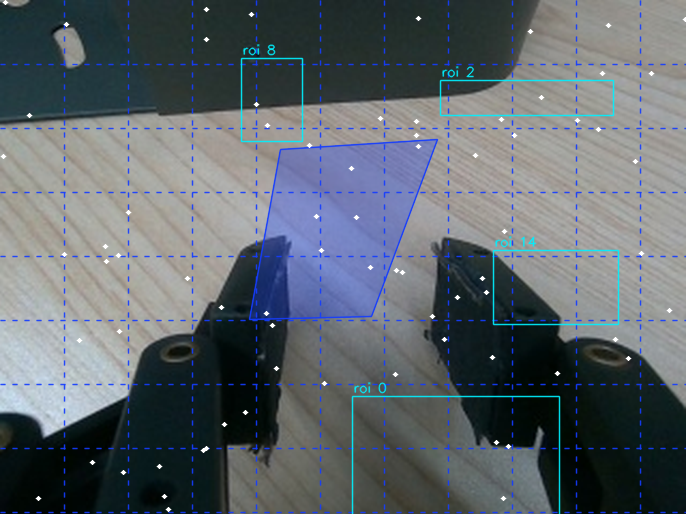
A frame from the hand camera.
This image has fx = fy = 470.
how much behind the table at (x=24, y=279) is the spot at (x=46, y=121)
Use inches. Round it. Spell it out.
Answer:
One inch.
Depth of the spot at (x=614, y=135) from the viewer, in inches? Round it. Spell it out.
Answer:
Six inches.
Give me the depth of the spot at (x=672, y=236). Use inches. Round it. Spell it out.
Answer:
Five inches.
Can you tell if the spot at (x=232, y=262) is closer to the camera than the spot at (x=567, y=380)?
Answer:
No.
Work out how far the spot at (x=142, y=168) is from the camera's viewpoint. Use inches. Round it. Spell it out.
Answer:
Five inches.
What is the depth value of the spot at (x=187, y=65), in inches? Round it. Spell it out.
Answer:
Five inches.
